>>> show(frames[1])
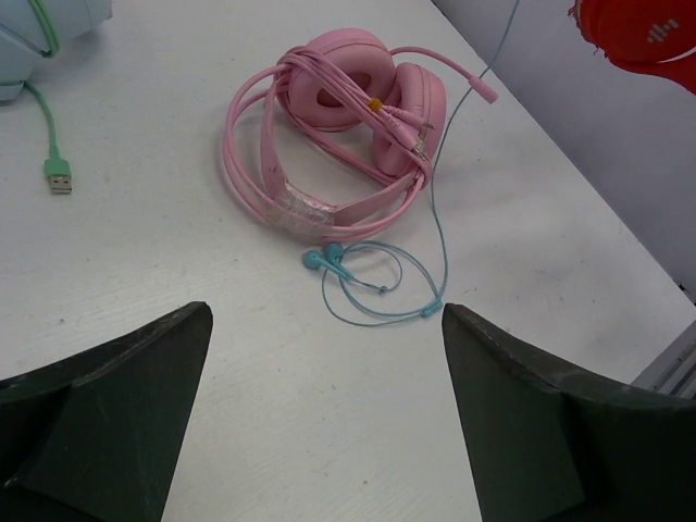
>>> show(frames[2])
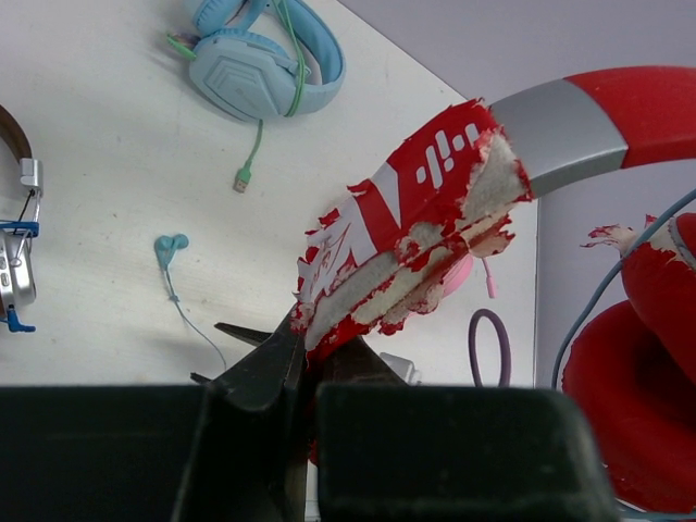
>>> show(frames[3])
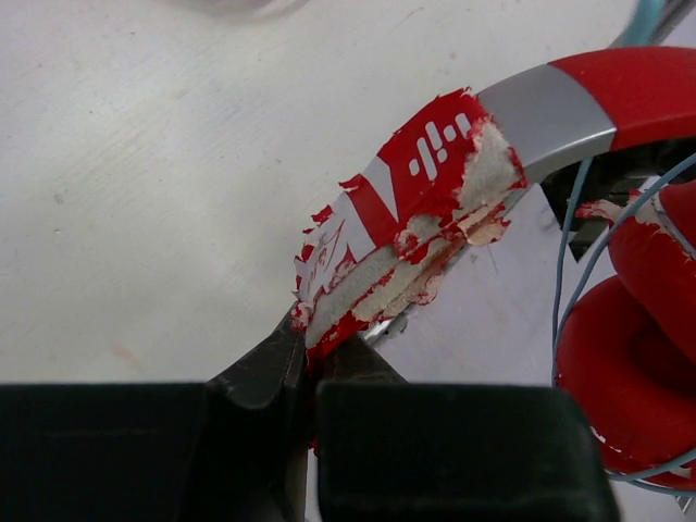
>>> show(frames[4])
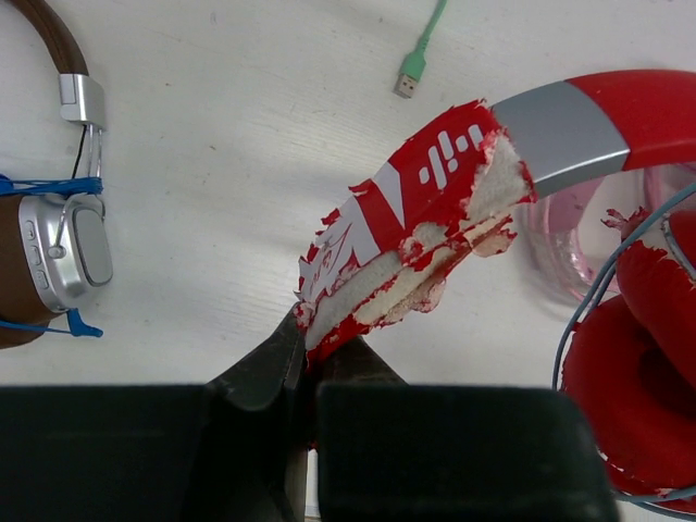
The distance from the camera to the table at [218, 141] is 28.9 cm.
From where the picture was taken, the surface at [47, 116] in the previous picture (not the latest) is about 25.3 cm away.
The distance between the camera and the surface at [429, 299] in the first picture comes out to 38.6 cm.
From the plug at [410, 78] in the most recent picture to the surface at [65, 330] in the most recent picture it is 29.9 cm.
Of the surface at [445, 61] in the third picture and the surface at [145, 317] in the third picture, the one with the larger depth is the surface at [445, 61] in the third picture.
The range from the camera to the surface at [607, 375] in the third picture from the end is 14.6 cm.
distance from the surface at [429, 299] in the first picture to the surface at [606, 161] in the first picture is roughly 46.4 cm
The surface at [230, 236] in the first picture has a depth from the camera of 33.9 cm.
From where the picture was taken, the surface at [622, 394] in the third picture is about 13.8 cm away.
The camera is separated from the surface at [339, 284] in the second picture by 8.7 cm.
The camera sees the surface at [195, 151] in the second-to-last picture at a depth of 29.2 cm.
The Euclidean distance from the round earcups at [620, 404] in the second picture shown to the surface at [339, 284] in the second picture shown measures 11.6 cm.
